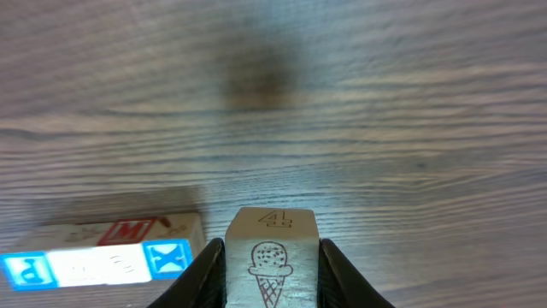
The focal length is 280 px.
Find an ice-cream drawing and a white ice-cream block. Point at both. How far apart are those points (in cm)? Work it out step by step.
Ice-cream drawing: pixel (270, 269), depth ≈ 8.8 cm
White ice-cream block: pixel (272, 234), depth ≈ 8.9 cm
Gap in the image plane ≈ 1.1 cm
Depth gap = 8.9 - 8.8 = 0.1 cm
Straight-line distance = sqrt(gap in the image plane^2 + depth gap^2) = sqrt(1.1^2 + 0.1^2) = 1.1 cm
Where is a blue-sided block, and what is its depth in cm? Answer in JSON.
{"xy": [27, 269], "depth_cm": 17.5}
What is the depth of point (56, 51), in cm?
16.0
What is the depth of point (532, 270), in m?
0.217
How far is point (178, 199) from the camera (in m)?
0.194
